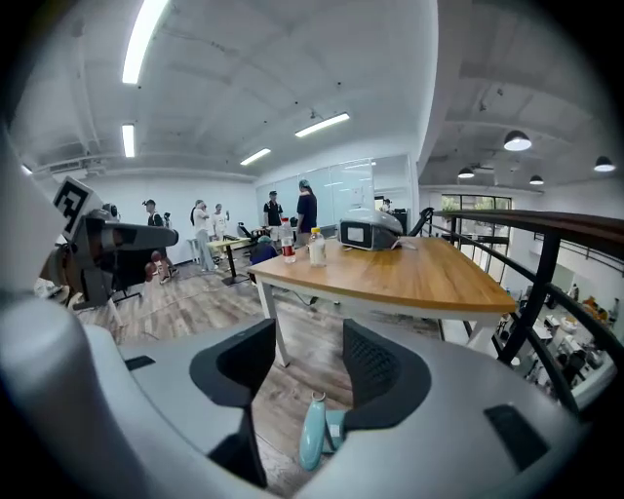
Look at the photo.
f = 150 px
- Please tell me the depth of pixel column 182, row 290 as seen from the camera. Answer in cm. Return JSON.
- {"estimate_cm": 203}
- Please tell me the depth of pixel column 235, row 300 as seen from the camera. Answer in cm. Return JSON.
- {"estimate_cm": 178}
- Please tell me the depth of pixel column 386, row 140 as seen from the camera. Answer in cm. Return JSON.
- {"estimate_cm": 285}
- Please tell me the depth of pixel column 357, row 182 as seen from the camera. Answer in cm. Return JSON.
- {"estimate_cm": 351}
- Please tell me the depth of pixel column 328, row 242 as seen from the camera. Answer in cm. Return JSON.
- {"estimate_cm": 121}
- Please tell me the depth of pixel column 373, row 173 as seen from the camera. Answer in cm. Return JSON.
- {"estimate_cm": 378}
